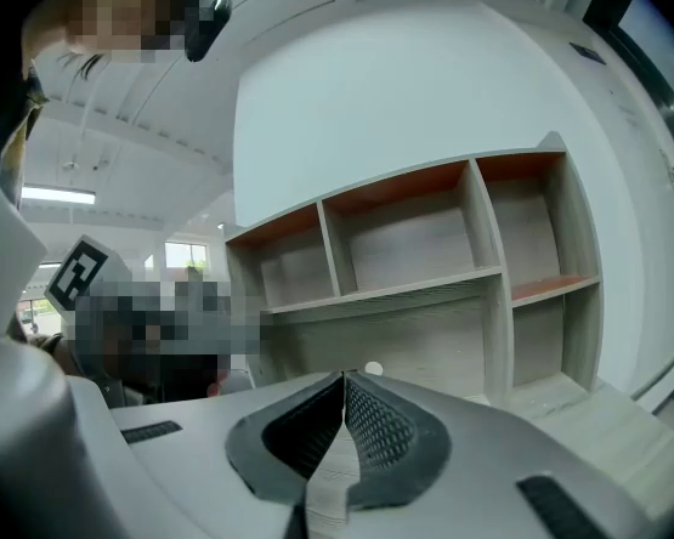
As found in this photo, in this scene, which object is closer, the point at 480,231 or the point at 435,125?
the point at 480,231

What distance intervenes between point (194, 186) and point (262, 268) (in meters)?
2.80

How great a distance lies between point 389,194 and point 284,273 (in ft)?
1.21

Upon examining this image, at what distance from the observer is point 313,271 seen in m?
0.52

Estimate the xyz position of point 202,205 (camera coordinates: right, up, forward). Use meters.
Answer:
(-2.035, 0.975, 2.359)

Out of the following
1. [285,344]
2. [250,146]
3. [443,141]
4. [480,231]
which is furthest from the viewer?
[250,146]

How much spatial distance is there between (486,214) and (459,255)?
12.9cm

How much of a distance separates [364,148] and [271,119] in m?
0.45

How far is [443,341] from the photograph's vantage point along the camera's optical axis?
0.39 metres

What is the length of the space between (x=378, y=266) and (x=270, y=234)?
32.0 cm

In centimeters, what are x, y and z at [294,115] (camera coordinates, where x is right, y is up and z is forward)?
(-16.1, 56.6, 55.8)

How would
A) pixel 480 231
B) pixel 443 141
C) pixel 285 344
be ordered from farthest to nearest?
pixel 285 344
pixel 443 141
pixel 480 231

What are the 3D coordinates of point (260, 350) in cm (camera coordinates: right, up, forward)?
(-22.8, -23.6, 49.0)

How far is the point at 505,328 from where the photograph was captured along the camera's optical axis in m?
0.24

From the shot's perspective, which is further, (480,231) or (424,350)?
(424,350)

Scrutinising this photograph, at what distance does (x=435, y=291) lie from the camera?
395 mm

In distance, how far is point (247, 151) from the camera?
2.082ft

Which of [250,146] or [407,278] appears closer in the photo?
[407,278]

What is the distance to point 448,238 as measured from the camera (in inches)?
15.29

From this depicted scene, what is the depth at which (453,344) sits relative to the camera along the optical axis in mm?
377

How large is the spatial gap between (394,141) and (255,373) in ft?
2.46

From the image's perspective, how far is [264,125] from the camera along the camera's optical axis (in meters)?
0.61

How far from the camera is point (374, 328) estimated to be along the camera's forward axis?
0.45 m
